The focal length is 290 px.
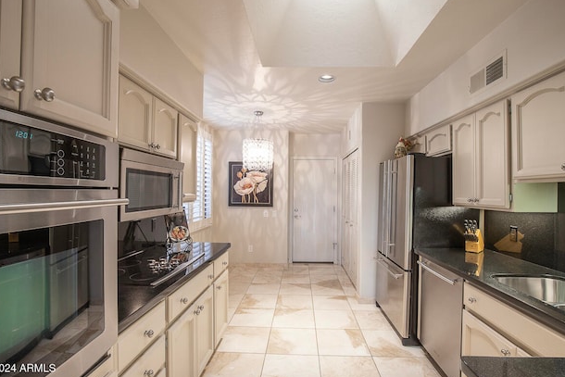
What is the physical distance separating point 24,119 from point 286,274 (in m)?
4.53

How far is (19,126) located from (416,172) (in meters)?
2.66

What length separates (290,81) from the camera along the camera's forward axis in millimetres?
2917

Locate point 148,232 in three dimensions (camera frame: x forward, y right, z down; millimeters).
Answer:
(2443, -1109, 367)

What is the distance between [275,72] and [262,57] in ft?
0.94

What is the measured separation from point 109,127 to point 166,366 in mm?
1272

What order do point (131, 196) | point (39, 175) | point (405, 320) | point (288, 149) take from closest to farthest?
point (39, 175) → point (131, 196) → point (405, 320) → point (288, 149)

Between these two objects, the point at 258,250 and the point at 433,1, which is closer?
the point at 433,1

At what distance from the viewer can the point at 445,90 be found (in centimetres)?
259

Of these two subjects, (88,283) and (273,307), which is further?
(273,307)

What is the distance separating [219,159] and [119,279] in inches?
156

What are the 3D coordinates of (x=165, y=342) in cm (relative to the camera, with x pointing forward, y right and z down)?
(154, -61, 80)

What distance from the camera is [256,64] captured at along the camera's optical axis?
101 inches

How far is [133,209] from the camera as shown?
65.8 inches

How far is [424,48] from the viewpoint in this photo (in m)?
2.20

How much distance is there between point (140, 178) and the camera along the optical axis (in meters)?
1.73

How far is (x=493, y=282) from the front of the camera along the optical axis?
5.52 feet

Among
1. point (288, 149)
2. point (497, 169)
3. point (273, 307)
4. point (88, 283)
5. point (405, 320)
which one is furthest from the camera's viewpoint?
point (288, 149)

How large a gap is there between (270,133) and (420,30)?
3543 millimetres

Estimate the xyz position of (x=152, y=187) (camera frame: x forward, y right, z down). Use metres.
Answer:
(1.86, -0.82, -0.01)

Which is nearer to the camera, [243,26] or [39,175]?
[39,175]

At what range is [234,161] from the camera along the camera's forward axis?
5.40m

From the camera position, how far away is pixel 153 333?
140cm
